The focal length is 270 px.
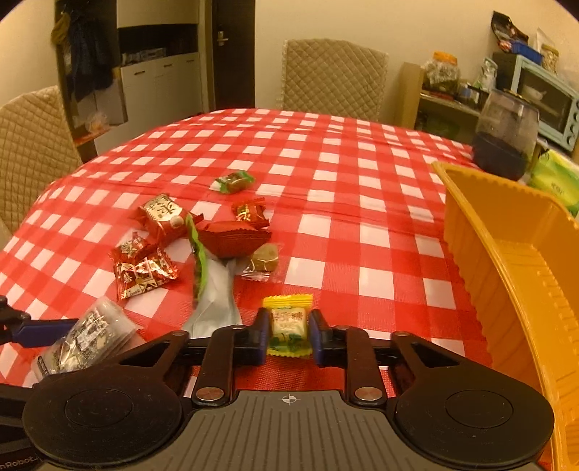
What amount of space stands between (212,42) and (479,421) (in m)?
3.413

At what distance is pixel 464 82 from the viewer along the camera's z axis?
2.940ft

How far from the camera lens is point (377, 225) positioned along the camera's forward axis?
0.806 feet

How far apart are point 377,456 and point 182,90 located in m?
3.032

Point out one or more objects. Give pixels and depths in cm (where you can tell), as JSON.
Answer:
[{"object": "brown candy", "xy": [264, 259], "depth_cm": 19.5}, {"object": "green candy", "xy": [233, 181], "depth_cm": 27.8}, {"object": "red packet", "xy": [163, 216], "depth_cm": 21.4}, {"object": "small yellow candy", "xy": [290, 326], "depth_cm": 12.8}, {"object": "dark glass jar", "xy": [505, 141]}, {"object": "orange tray", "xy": [507, 232], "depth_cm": 23.2}]

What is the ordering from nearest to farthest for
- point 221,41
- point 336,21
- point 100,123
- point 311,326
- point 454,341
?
point 311,326, point 454,341, point 336,21, point 100,123, point 221,41

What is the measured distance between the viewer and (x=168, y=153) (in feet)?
1.234

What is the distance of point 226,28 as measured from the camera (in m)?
2.183

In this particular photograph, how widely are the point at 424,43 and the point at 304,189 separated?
1208 millimetres

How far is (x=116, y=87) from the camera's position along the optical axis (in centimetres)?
151.4

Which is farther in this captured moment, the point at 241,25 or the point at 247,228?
the point at 241,25

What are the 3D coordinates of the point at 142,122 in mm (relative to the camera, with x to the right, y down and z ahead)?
(-1275, -1117, 1937)

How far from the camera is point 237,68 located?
97.83 inches

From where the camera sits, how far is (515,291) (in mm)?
108

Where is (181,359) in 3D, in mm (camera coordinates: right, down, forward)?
(-34, 35, 78)

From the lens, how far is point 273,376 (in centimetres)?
14.4

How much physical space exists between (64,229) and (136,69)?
223.6 cm

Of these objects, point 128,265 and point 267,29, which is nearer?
point 128,265
